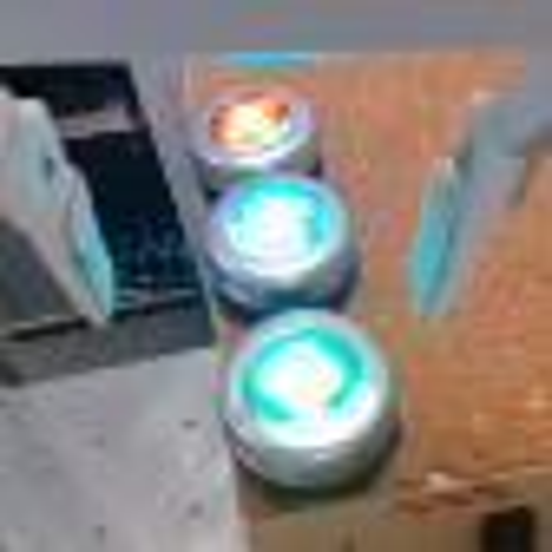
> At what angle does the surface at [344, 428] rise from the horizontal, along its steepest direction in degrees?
26
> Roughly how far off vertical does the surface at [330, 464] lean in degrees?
22
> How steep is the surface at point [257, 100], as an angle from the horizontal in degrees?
5
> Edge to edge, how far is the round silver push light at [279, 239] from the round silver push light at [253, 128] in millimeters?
16
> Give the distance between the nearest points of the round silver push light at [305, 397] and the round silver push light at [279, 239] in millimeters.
15
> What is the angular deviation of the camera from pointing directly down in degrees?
39
